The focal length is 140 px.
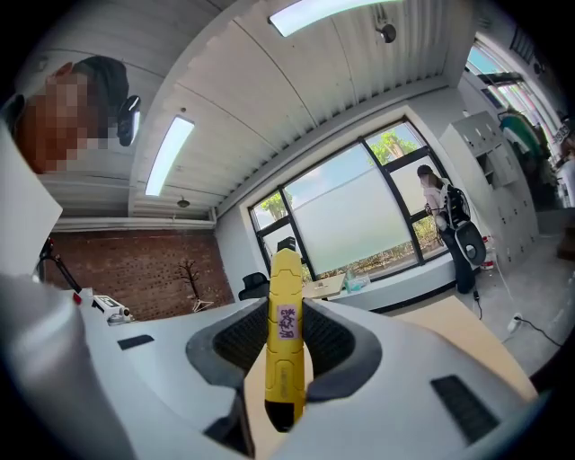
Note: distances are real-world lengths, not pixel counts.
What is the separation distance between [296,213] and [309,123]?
1.553m

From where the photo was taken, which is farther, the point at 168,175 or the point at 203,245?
the point at 203,245

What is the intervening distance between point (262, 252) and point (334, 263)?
4.941 ft

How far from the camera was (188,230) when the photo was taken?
112.57 inches

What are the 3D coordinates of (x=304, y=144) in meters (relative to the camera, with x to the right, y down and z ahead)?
(0.326, -1.482, 1.973)

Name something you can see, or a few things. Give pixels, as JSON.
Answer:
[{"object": "yellow utility knife", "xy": [284, 341]}]

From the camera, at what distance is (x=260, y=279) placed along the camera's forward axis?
1670mm

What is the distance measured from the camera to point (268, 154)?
2.146 metres

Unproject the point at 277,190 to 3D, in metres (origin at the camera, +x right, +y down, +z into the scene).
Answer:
(-0.145, -0.913, 2.744)

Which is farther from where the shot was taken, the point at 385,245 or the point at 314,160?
the point at 314,160

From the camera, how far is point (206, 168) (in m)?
1.901

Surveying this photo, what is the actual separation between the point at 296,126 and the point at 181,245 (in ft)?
10.530

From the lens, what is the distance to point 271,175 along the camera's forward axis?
2431mm

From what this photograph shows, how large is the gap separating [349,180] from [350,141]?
0.691m

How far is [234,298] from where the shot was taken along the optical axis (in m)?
3.152

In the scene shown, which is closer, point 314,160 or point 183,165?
point 183,165

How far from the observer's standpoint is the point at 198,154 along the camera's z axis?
1586 millimetres

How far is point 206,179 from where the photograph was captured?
2.126 metres
